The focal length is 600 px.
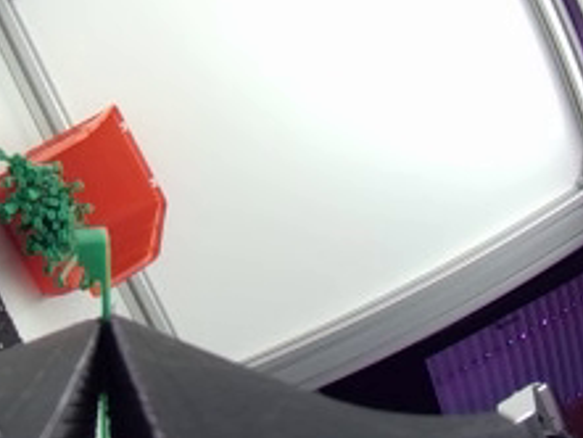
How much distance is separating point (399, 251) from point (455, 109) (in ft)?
0.731

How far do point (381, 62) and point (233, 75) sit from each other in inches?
8.47

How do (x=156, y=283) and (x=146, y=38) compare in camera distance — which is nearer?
(x=146, y=38)

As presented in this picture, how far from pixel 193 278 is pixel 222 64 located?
311 millimetres

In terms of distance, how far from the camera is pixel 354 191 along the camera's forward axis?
86.9cm

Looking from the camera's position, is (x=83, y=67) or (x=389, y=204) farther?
(x=389, y=204)

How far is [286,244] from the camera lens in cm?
87.2

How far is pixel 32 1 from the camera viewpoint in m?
0.768

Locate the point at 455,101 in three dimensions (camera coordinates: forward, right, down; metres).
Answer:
(0.860, 0.250, -0.165)

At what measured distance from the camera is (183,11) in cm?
79.5

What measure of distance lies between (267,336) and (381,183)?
280 mm

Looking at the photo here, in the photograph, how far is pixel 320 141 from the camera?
850mm

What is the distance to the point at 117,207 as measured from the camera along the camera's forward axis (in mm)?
710

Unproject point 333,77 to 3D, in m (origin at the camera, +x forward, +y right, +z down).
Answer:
(0.835, 0.065, -0.196)

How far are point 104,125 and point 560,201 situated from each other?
694 millimetres

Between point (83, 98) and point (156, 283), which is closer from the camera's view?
point (83, 98)

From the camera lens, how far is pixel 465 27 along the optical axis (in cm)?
84.1

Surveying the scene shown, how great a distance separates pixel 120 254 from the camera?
23.98 inches

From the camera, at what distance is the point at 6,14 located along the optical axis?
736 mm

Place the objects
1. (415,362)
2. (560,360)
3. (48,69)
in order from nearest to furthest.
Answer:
(48,69) → (415,362) → (560,360)

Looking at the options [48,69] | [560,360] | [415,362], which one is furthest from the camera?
[560,360]

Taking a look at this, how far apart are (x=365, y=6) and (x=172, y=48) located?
28.5cm

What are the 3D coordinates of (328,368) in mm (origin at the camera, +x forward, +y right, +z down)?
(874, 62, 218)
